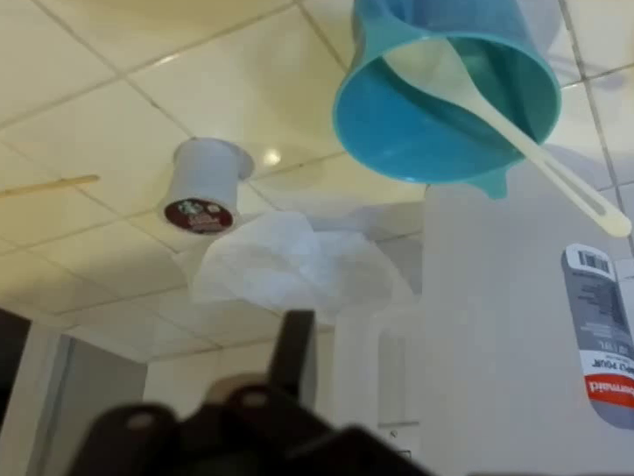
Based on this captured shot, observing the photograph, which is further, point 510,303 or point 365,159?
point 510,303

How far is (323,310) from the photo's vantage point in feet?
1.686

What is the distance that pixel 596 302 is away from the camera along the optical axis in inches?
13.10

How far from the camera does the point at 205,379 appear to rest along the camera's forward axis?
733mm

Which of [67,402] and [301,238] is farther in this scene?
[67,402]

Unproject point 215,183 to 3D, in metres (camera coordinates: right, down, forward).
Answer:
(-0.059, -0.032, 0.388)

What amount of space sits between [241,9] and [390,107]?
0.084 m

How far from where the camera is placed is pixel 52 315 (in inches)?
26.44

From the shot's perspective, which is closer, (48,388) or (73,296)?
(73,296)

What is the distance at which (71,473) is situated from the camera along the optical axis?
0.098 meters

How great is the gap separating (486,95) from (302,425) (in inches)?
9.86

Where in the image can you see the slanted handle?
(510, 131)

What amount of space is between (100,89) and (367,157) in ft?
0.535

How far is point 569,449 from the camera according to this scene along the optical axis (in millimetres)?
295

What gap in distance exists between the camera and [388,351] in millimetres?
414

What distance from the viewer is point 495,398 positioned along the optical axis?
31.8cm

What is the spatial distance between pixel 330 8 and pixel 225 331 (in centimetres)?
44.8

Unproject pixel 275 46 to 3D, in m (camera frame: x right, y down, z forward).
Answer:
(-0.020, -0.096, 0.331)
